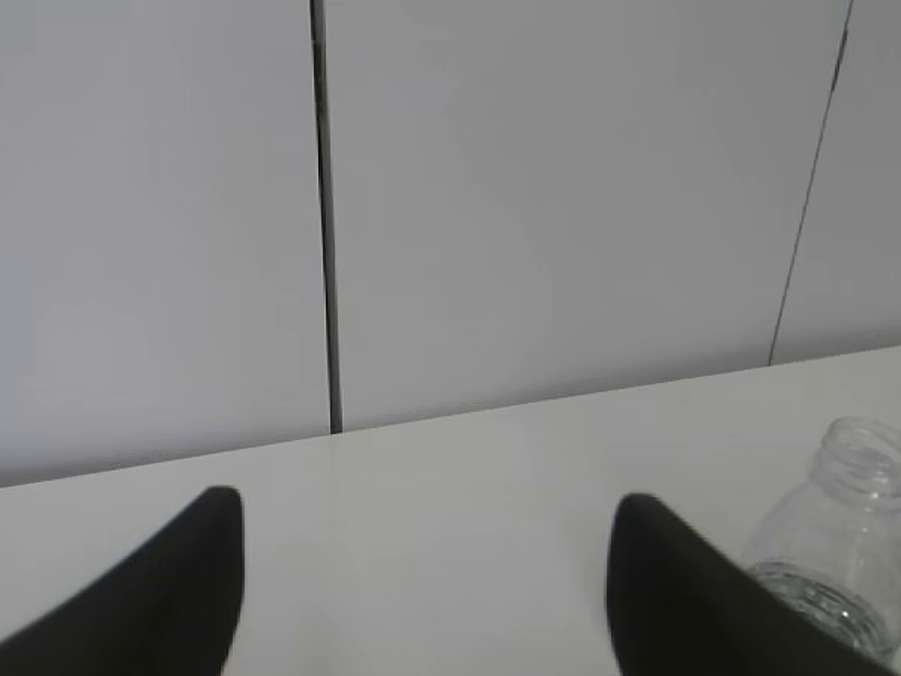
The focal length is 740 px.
Should the end effector go left or right so it's aligned with the bottle?

Right

How far ahead of the fingertips, along the approach axis, is the bottle? Roughly is fine.

5 inches

